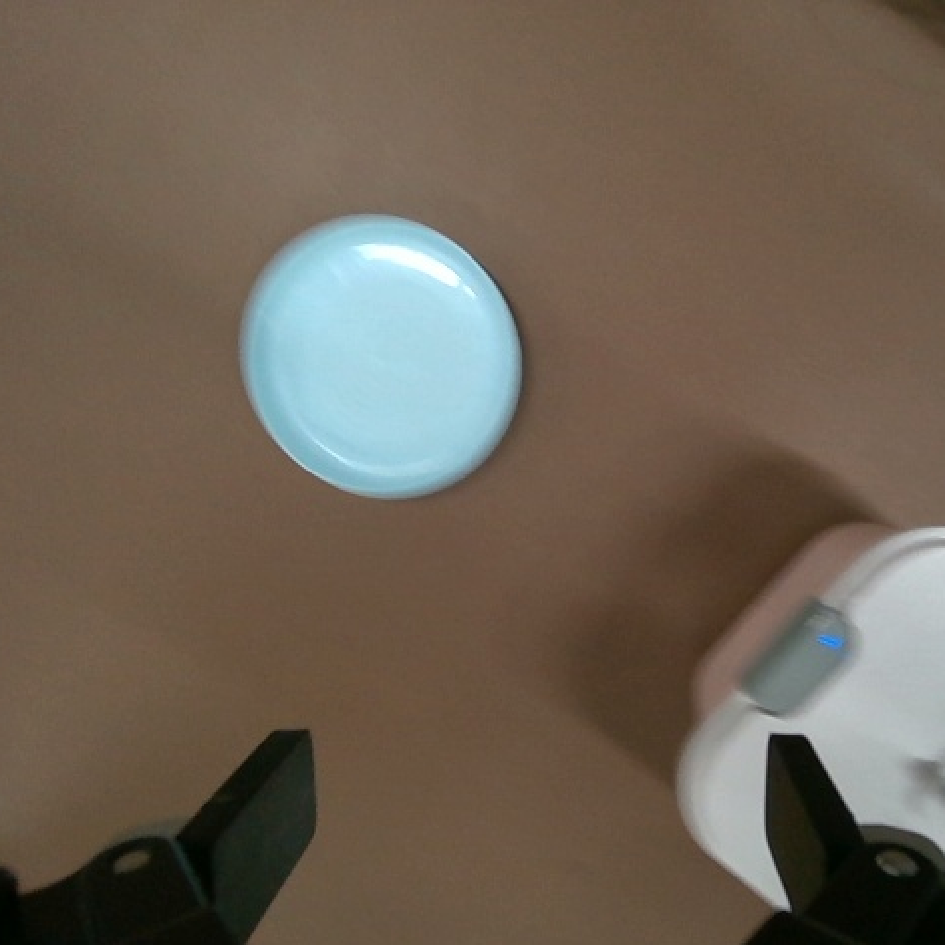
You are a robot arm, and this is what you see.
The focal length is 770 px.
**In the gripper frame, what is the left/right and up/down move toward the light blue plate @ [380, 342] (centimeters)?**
13.3 centimeters left / 12.8 centimeters up

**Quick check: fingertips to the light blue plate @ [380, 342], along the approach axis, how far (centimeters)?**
37.6 centimeters

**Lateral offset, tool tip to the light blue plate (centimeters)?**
13.3 centimeters left

